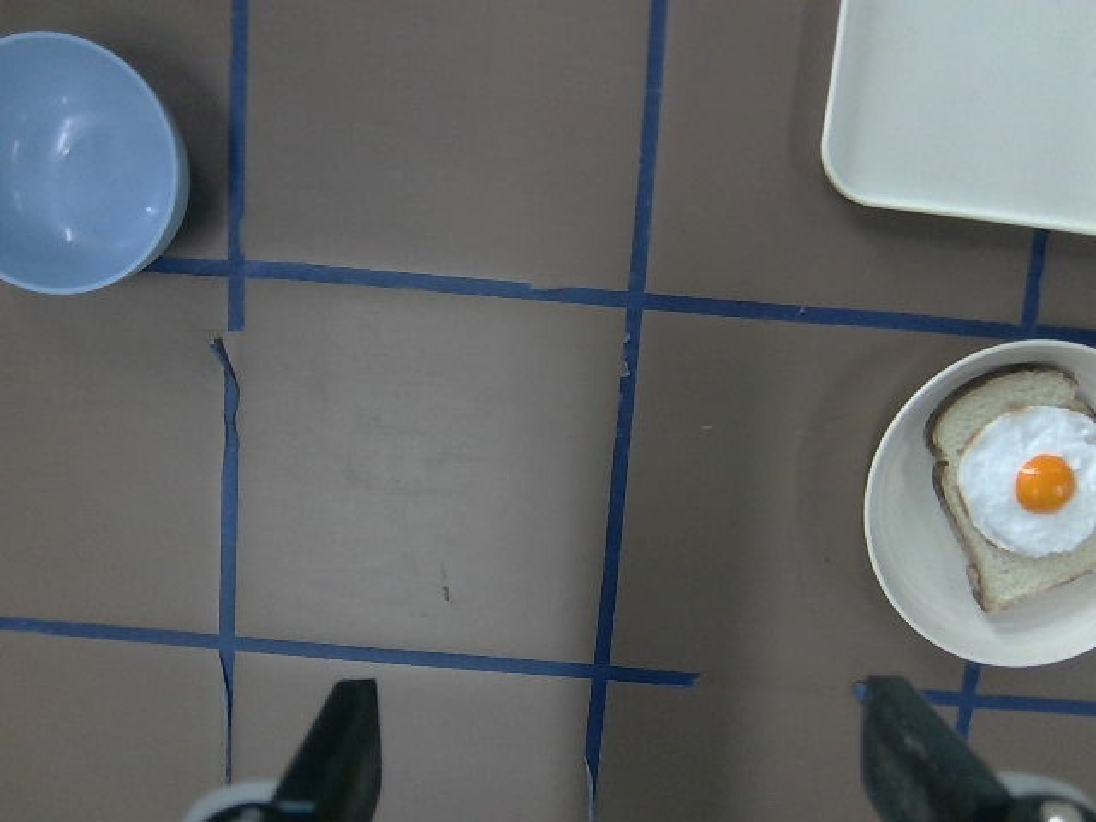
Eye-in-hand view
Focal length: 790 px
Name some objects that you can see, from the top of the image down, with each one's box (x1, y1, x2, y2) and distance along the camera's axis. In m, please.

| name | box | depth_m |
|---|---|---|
| white tray | [822, 0, 1096, 235] | 0.454 |
| light blue bowl | [0, 33, 188, 295] | 0.450 |
| white plate | [865, 341, 1096, 666] | 0.485 |
| bread slice | [926, 363, 1096, 613] | 0.488 |
| fried egg | [957, 406, 1096, 557] | 0.458 |

